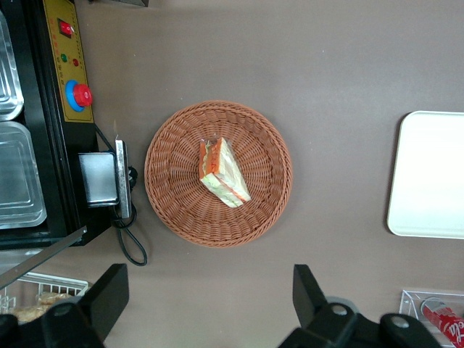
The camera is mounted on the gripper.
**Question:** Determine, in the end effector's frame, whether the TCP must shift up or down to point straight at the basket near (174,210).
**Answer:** Down.

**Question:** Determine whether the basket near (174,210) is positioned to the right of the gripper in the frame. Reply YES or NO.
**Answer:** NO

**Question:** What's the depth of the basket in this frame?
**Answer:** Roughly 594 millimetres.

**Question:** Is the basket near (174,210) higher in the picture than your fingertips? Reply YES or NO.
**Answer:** YES.

